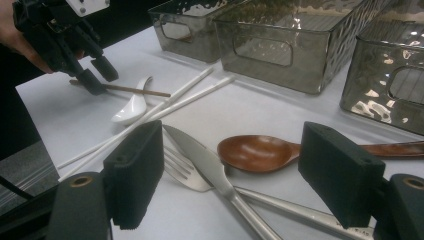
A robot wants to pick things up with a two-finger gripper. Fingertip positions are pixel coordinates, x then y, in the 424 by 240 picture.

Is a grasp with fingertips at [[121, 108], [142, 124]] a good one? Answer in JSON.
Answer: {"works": true}

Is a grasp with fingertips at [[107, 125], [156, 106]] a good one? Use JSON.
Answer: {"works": true}

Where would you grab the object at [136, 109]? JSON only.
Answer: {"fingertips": [[114, 110], [162, 116]]}

